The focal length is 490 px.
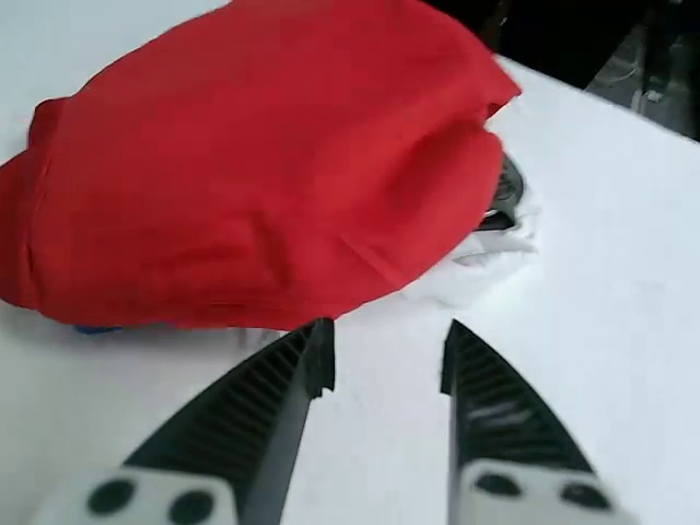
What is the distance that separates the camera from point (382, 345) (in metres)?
0.29

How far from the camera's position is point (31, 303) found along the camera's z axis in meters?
0.25

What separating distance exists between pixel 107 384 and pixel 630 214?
1.185 ft

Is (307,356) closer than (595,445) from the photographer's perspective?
Yes

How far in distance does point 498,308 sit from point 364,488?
0.13m

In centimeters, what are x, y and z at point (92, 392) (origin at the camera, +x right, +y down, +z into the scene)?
(-13.8, 6.6, 25.3)

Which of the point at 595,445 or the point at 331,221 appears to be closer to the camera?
the point at 331,221

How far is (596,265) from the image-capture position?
33.9cm

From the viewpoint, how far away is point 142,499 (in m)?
0.07

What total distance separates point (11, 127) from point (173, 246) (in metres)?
0.19

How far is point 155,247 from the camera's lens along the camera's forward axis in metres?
0.23

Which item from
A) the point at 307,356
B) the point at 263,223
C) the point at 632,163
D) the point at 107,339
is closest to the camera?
the point at 307,356

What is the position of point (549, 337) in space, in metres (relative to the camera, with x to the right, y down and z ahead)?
(0.116, 0.046, 0.307)

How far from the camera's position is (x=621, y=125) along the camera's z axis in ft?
1.35

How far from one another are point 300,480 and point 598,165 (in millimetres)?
316

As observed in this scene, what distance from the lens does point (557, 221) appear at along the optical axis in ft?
1.16

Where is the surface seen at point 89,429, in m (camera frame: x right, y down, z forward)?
(-0.135, 0.082, 0.245)

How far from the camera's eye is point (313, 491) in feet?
0.81

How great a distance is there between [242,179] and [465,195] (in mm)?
106

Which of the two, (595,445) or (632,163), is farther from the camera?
(632,163)

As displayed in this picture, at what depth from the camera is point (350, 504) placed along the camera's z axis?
247 mm

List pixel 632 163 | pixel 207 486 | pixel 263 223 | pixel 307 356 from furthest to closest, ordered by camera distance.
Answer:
pixel 632 163 > pixel 263 223 > pixel 307 356 > pixel 207 486

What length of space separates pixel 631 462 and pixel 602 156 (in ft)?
0.75
